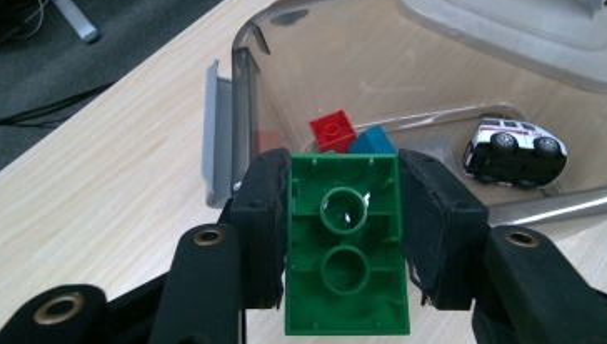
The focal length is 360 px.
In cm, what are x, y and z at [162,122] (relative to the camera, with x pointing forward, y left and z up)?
(37.3, 14.4, 5.1)

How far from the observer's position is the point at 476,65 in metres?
0.337

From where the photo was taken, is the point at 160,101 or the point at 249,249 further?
the point at 160,101

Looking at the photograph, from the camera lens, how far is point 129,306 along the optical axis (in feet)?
0.216

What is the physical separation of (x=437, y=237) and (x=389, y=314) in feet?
0.090

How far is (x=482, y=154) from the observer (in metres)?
0.258

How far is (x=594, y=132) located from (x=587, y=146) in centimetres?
1.5

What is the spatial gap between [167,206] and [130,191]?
4.4cm

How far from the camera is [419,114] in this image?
1.054 ft

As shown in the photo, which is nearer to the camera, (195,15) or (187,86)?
(187,86)

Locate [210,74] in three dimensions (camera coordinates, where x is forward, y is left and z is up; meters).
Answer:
(0.212, 0.054, 0.057)

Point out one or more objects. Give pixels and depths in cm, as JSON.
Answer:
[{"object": "teal brick", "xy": [371, 141], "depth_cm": 27.5}, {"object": "red brick", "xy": [331, 131], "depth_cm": 30.7}, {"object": "toy car", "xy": [514, 152], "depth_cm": 24.8}, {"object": "green brick", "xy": [344, 254], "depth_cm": 9.5}]

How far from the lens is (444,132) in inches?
12.15

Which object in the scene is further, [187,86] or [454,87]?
[187,86]

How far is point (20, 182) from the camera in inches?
14.54

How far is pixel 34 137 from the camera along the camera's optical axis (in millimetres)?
1269

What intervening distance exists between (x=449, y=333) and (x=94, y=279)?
0.917 feet

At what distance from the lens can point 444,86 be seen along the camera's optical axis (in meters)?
0.333
